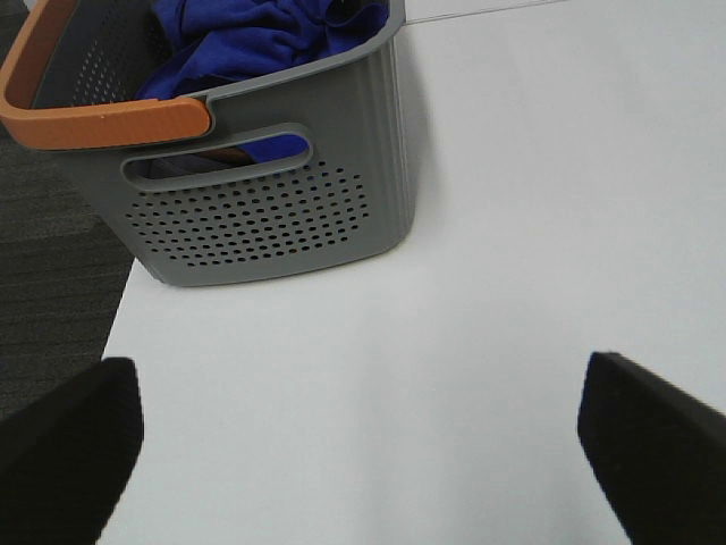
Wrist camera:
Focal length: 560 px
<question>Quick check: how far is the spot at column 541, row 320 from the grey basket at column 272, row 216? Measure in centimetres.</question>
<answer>20.6 cm or so.</answer>
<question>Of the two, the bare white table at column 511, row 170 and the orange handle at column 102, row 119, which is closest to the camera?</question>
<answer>The orange handle is the nearer one.</answer>
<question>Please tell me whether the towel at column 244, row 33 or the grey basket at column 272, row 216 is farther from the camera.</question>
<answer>The towel is further.</answer>
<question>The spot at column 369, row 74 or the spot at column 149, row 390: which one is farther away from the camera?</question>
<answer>The spot at column 149, row 390 is the more distant one.</answer>
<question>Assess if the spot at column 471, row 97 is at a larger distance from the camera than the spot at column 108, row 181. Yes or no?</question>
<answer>Yes.</answer>
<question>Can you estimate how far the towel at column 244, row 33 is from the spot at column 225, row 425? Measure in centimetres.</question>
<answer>I'd say 36.2 cm.</answer>
